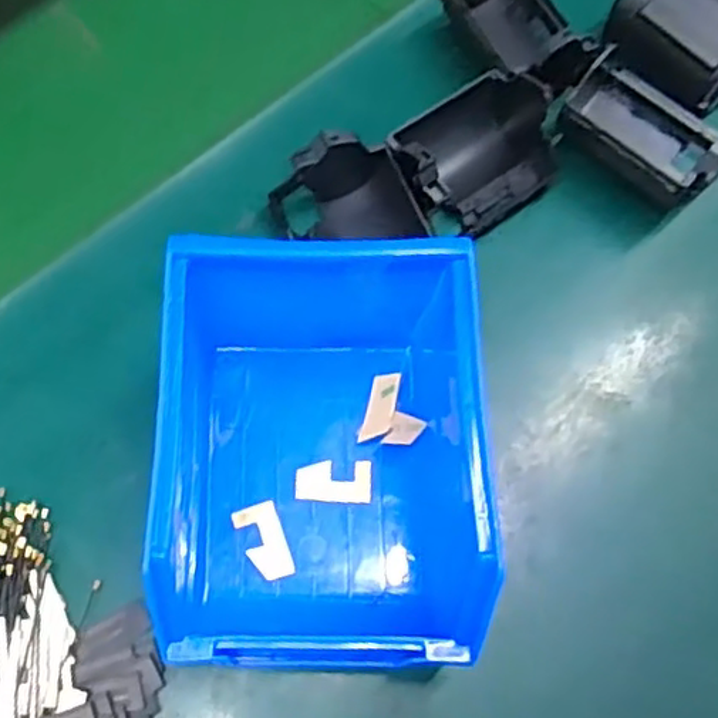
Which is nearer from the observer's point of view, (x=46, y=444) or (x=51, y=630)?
(x=51, y=630)

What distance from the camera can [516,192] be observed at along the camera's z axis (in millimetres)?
391

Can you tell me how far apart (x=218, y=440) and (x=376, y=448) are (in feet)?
0.207

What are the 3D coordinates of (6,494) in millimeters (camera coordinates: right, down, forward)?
(-140, 53, 311)

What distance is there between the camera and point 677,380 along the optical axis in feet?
1.215

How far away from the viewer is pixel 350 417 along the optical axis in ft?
1.106

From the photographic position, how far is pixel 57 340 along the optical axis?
0.344 m

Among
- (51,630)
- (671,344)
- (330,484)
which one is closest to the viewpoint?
(51,630)

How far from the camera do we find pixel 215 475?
32.0 cm

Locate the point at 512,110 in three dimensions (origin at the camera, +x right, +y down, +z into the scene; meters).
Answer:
(0.068, -0.112, 0.398)

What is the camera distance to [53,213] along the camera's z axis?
1.281 ft

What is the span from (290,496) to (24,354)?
0.129 meters

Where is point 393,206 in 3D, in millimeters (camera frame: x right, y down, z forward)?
(14, -67, 379)

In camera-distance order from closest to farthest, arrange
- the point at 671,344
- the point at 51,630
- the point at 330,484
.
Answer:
the point at 51,630 < the point at 330,484 < the point at 671,344

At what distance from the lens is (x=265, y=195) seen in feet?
1.242

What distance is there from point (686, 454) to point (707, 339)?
0.178 ft

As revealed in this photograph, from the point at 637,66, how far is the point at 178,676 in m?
0.343

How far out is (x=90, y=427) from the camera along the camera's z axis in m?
0.330

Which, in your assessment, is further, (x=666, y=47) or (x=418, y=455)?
(x=666, y=47)

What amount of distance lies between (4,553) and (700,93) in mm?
365

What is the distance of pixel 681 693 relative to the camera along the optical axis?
32.1cm

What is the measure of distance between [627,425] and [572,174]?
120mm

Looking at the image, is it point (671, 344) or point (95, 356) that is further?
point (671, 344)
